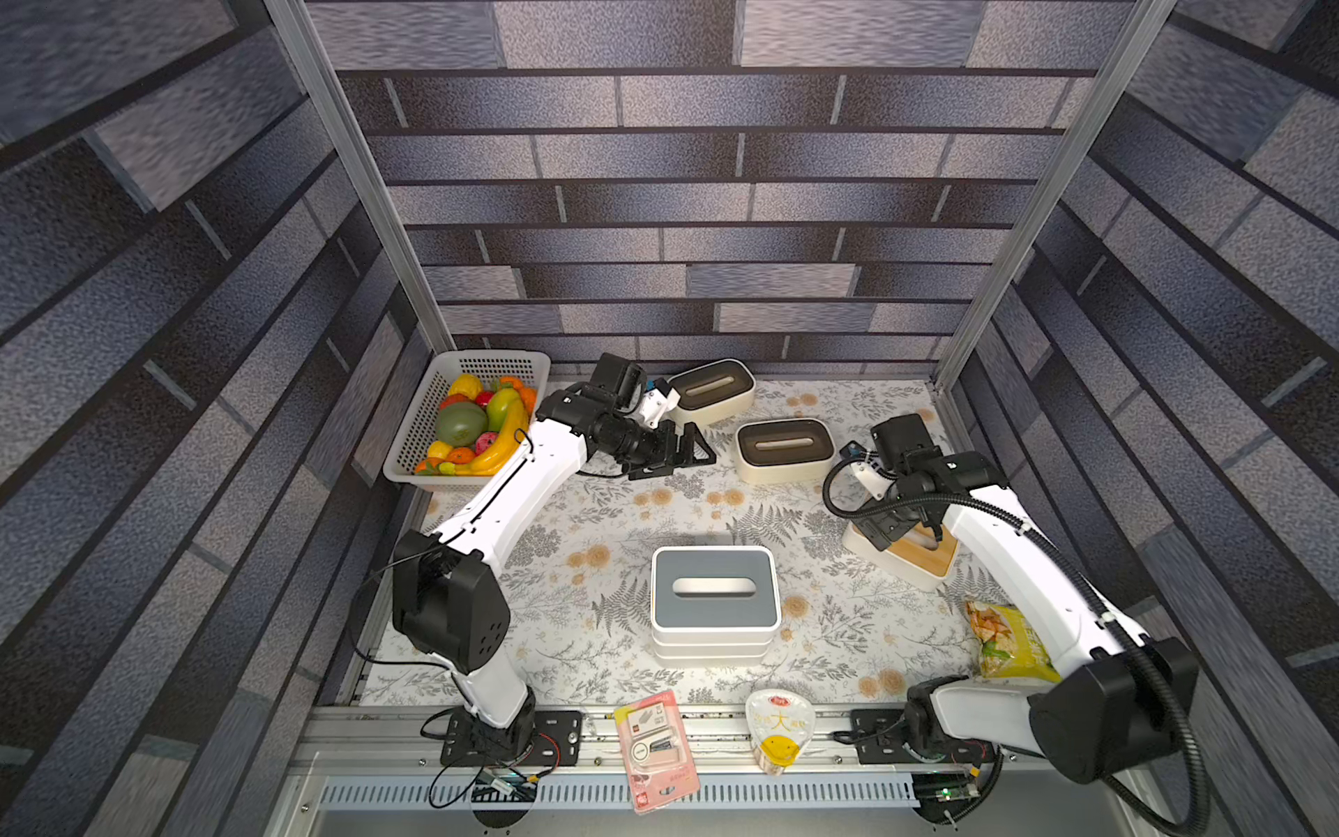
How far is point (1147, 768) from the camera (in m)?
0.732
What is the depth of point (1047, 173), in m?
0.881
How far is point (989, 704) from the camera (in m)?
0.556
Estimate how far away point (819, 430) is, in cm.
106.0
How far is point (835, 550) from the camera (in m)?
0.948
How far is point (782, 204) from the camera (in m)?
0.954
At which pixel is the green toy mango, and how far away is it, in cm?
(462, 424), 101.9 cm
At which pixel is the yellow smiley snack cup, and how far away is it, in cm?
(780, 722), 68.9 cm
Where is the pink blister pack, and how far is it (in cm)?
(661, 773), 72.3 cm
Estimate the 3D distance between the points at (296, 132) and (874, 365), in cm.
121.1
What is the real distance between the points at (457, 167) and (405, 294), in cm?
30.1
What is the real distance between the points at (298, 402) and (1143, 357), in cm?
123.0
